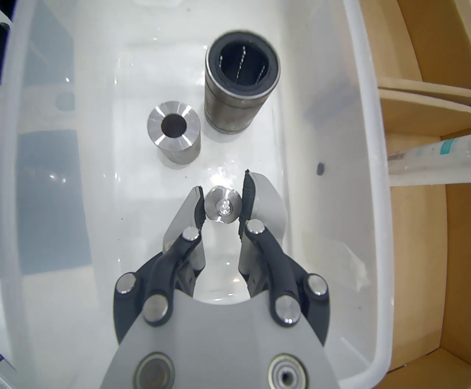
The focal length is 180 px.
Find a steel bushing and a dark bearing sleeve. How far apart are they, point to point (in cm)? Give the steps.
Steel bushing: at (174, 137), depth ~ 13.3 cm
Dark bearing sleeve: at (236, 96), depth ~ 11.3 cm
Difference in the image plane ~ 5.1 cm
Depth difference = 13.3 - 11.3 = 2.0 cm
Straight-line distance = sqrt(difference in the image plane**2 + depth difference**2) = sqrt(5.1**2 + 2.0**2) = 5.5 cm
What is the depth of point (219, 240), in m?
0.178
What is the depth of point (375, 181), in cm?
9.3
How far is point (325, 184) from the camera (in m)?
0.132
